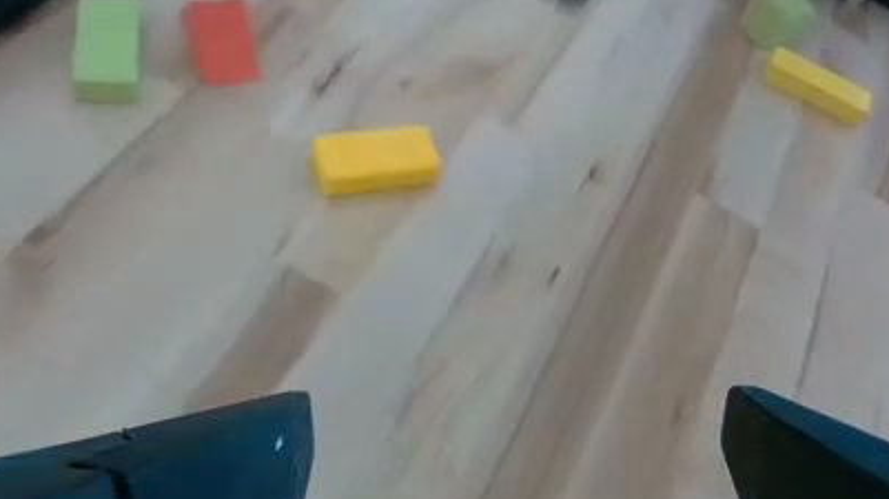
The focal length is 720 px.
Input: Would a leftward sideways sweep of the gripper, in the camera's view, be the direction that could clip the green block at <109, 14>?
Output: yes
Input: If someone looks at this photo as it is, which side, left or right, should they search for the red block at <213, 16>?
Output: left
